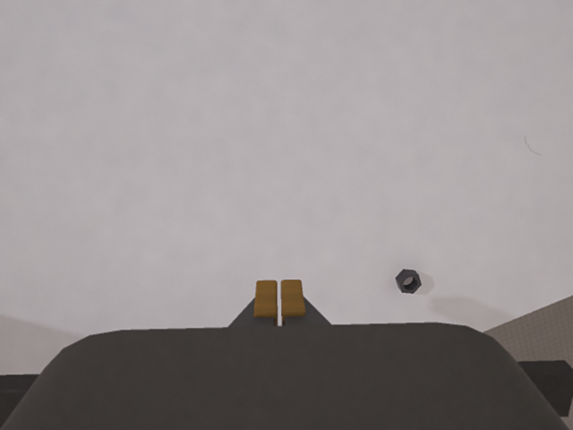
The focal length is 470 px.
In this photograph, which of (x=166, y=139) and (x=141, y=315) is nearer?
(x=166, y=139)

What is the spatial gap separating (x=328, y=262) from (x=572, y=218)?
0.379 ft

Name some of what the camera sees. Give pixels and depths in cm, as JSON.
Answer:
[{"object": "nut", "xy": [410, 286], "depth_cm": 21.4}]

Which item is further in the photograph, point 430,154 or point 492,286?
point 492,286

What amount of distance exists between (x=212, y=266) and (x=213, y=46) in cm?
8.8

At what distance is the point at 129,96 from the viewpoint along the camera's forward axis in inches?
6.79

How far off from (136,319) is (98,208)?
0.170 ft

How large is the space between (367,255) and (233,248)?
59mm

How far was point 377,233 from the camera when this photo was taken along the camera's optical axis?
0.673 feet

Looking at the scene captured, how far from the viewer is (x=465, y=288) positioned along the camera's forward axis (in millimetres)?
221

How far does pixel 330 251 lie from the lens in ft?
0.67

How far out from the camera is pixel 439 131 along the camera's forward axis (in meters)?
0.19

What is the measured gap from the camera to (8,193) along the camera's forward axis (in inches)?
7.01

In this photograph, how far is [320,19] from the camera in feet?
0.57

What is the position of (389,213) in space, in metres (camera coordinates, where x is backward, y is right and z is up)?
(-0.203, 0.044, 0.001)

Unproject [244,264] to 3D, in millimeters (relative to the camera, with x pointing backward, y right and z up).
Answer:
(-201, -18, -21)

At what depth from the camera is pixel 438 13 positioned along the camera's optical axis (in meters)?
0.18

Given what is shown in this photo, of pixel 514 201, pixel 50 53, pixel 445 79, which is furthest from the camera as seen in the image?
pixel 514 201
